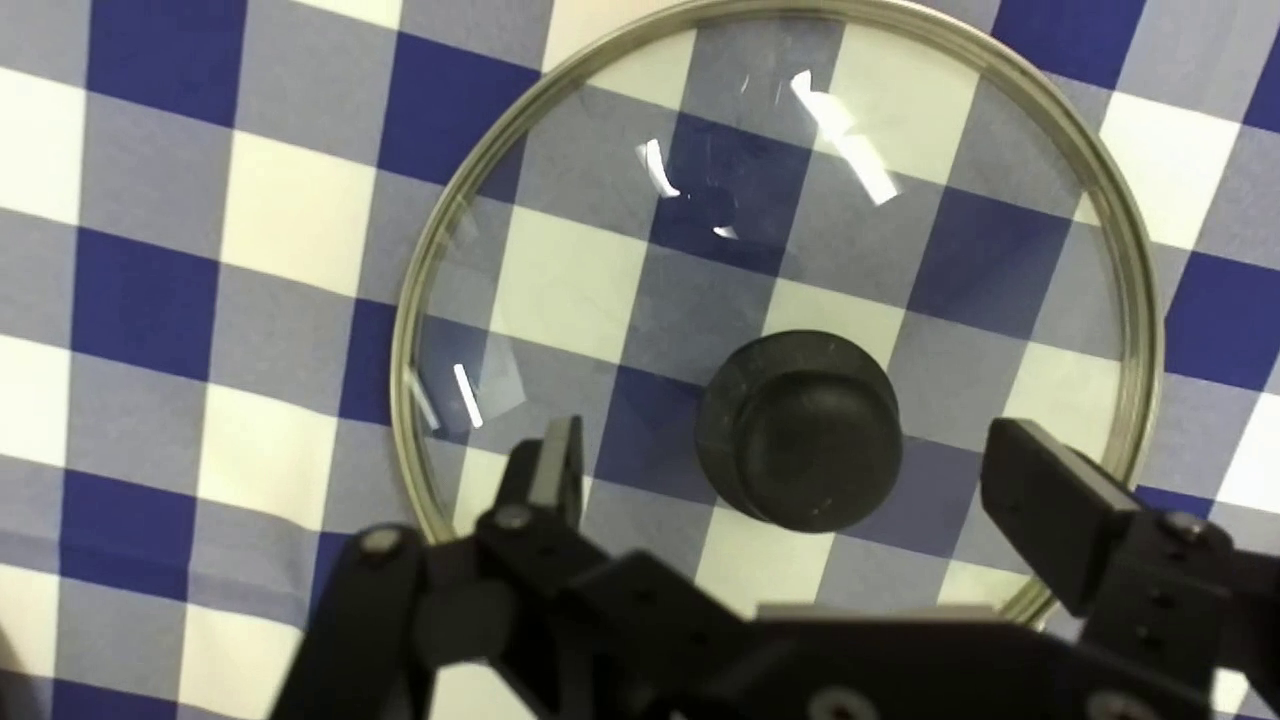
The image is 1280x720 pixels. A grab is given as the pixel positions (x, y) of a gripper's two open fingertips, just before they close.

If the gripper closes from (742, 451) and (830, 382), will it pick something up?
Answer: No

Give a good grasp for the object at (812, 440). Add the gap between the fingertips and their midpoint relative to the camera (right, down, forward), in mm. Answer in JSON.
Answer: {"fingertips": [[674, 495], [902, 335]], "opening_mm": 82, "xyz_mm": [43, 17, 217]}

